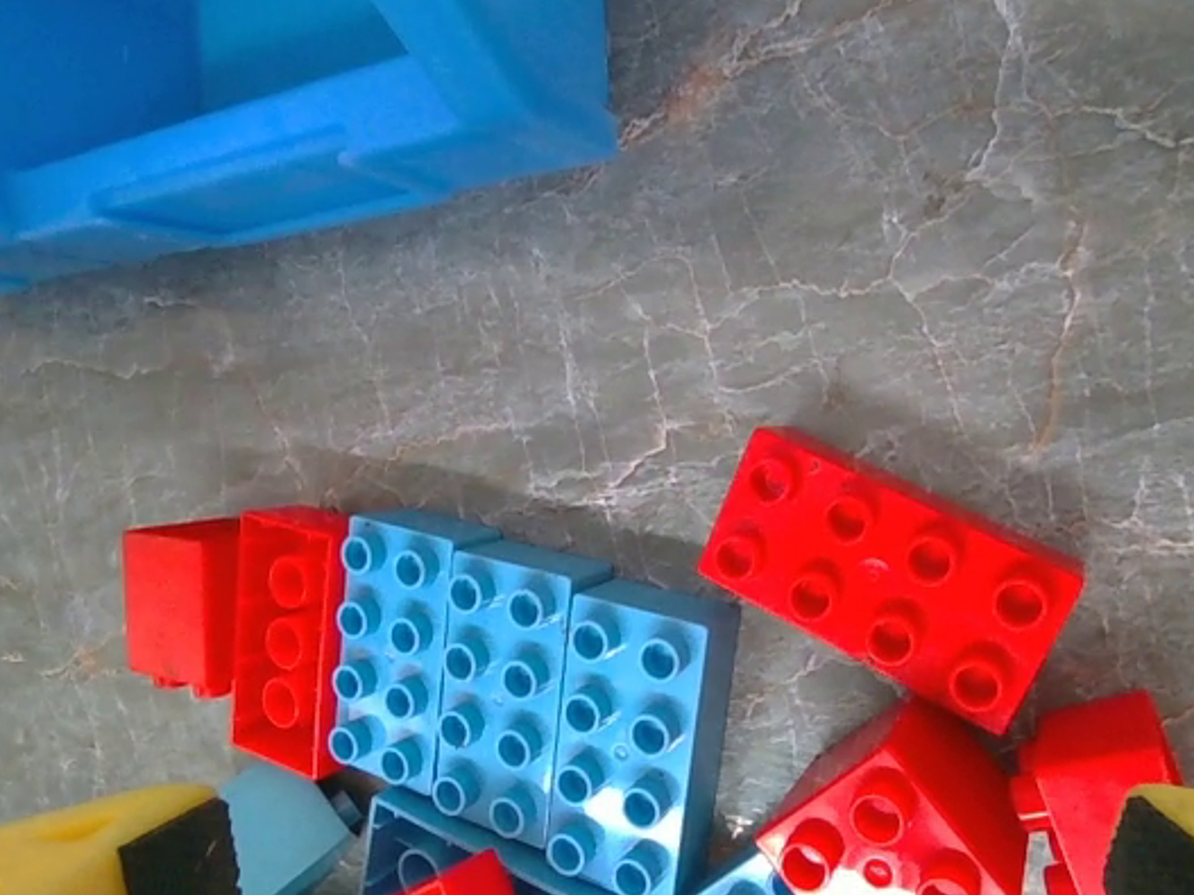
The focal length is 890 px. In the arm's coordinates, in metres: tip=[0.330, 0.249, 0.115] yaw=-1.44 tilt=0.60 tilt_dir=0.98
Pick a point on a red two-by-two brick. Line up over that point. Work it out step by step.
Red two-by-two brick: at (896, 841)
Going straight down, the gripper lands at: (860, 655)
Error right in the picture: about 0.010 m
Error up in the picture: about -0.026 m
Picture right, in the arm's axes = (cos(yaw), sin(yaw)) = (cos(-1.44), sin(-1.44)) = (0.130, -0.991)
Picture up, in the arm's axes = (-sin(yaw), cos(yaw)) = (0.991, 0.130)
Move = error right * picture right + error up * picture up = 0.010 * (0.130, -0.991) + (-0.026) * (0.991, 0.130) = (-0.024, -0.013) m
Target = tip + move = (0.330, 0.249) + (-0.024, -0.013) = (0.306, 0.236) m
Length of the move = sqrt((-0.024)^2 + (-0.013)^2) = 0.027 m
Lined up to begin with (within 0.02 m)? 0.027 >= 0.02, so no
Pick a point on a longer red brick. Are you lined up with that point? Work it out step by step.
Longer red brick: at (896, 574)
Going straight down, the gripper lands at: (860, 655)
Error right in the picture: about 0.005 m
Error up in the picture: about 0.015 m
Picture right, in the arm's axes = (cos(yaw), sin(yaw)) = (cos(-1.44), sin(-1.44)) = (0.130, -0.991)
Picture up, in the arm's axes = (-sin(yaw), cos(yaw)) = (0.991, 0.130)
Move = error right * picture right + error up * picture up = 0.005 * (0.130, -0.991) + 0.015 * (0.991, 0.130) = (0.016, -0.003) m
Target = tip + move = (0.330, 0.249) + (0.016, -0.003) = (0.346, 0.246) m
Length of the move = sqrt(0.016^2 + (-0.003)^2) = 0.016 m
Lined up (within 0.02 m)? 0.016 < 0.02, so yes
